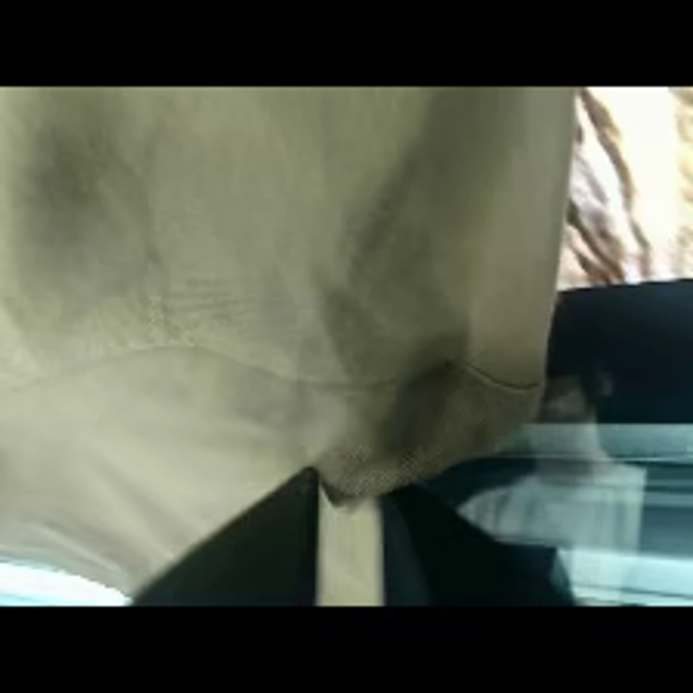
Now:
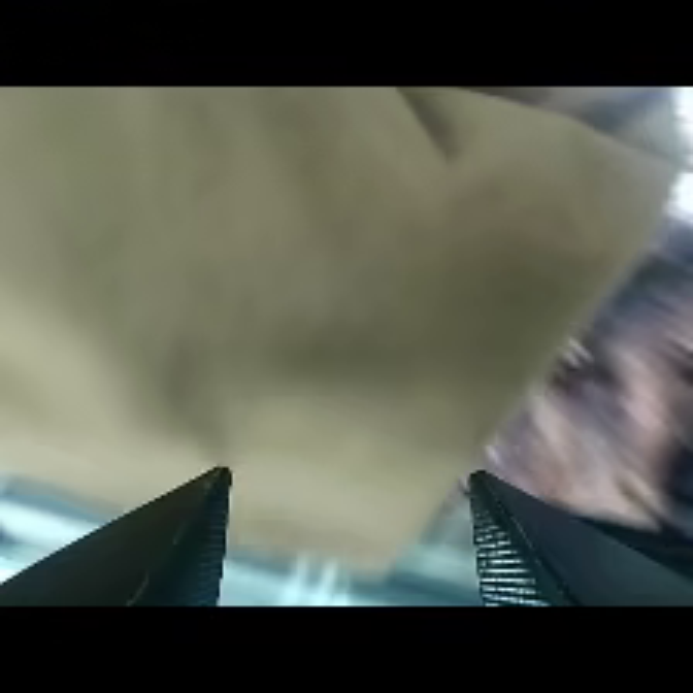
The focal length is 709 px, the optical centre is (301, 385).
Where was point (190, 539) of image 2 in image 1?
on the gripper
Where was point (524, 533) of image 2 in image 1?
on the gripper
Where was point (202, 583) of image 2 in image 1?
on the gripper
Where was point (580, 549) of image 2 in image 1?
on the gripper
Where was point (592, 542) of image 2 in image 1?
on the gripper
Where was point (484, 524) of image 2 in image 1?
on the gripper
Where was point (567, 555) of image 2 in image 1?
on the gripper
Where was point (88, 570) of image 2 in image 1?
on the gripper
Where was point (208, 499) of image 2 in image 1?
on the gripper
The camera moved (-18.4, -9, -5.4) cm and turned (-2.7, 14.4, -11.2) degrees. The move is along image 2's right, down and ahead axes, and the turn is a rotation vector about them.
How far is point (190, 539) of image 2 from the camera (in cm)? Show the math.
In image 1: it moves with the camera, so can't triangulate
Depth by eye ~ 13.3 cm
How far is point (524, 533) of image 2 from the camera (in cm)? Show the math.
In image 1: it moves with the camera, so can't triangulate
Depth by eye ~ 13.1 cm
